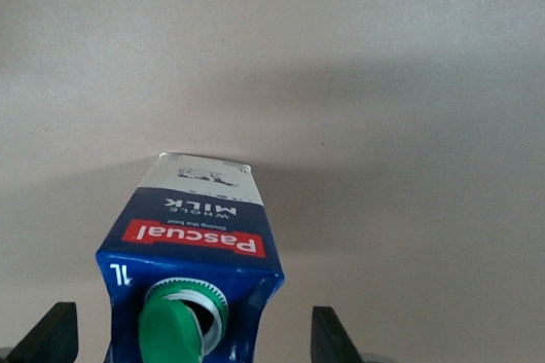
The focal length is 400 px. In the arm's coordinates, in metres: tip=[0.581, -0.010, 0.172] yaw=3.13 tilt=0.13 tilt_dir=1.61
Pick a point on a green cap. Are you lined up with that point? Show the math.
Green cap: pixel (170, 339)
Where the gripper would land: (195, 327)
Error right in the picture ~ -0.006 m
Error up in the picture ~ 0.014 m, after correcting for the viewing angle (in raw pixels, the point is below the landing spot)
Picture right, in the arm's axes = (cos(yaw), sin(yaw)) = (cos(3.13), sin(3.13)) = (-1.000, 0.012)
Picture up, in the arm's axes = (-sin(yaw), cos(yaw)) = (-0.012, -1.000)
Move = error right * picture right + error up * picture up = -0.006 * (-1.000, 0.012) + 0.014 * (-0.012, -1.000) = (0.006, -0.014) m
New position = tip + move = (0.581, -0.010) + (0.006, -0.014) = (0.587, -0.024) m
Distance to move = sqrt(0.006**2 + (-0.014)**2) = 0.015 m
Lined up (within 0.02 m)? 0.015 < 0.02, so yes
